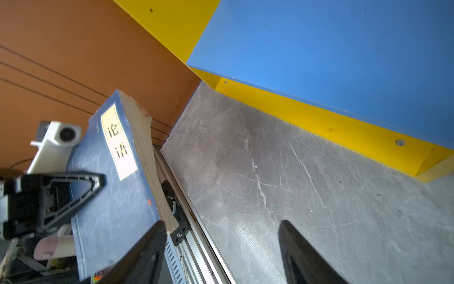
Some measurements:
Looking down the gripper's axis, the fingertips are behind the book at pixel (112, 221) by 0.067 m.
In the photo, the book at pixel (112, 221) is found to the left of the gripper.
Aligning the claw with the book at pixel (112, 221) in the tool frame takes 0.127 m left and 0.080 m down.
